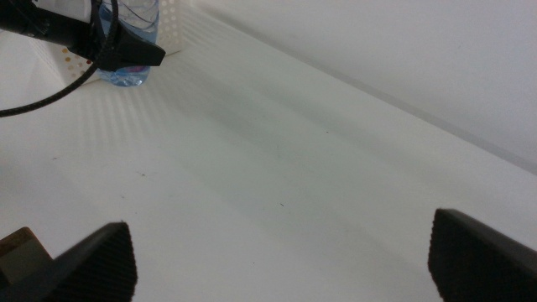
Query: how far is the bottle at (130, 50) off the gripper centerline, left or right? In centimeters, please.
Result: 15.3 centimeters left, approximately.
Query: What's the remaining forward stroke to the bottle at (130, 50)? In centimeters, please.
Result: Approximately 31.3 centimeters.
